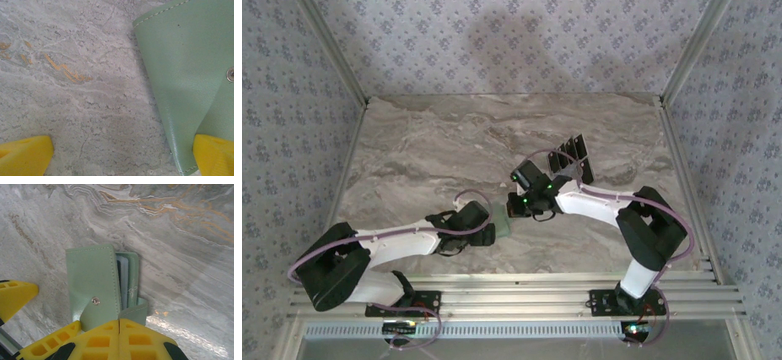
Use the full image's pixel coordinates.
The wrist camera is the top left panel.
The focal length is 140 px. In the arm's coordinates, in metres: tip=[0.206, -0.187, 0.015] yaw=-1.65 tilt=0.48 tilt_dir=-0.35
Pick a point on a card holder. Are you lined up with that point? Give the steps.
Card holder: at (186, 66)
Going straight down, the gripper lands at: (119, 140)
Error right in the picture ≈ 0.036 m
Error up in the picture ≈ 0.047 m
Picture right, in the arm's axes = (cos(yaw), sin(yaw)) = (cos(-1.65), sin(-1.65)) = (-0.079, -0.997)
Picture up, in the arm's axes = (-sin(yaw), cos(yaw)) = (0.997, -0.079)
Move = error right * picture right + error up * picture up = 0.036 * (-0.079, -0.997) + 0.047 * (0.997, -0.079) = (0.044, -0.040) m
Target = tip + move = (0.206, -0.187) + (0.044, -0.040) = (0.250, -0.227) m
Length of the move = sqrt(0.044^2 + (-0.040)^2) = 0.059 m
Lined up (within 0.02 m)? 0.059 >= 0.02, so no
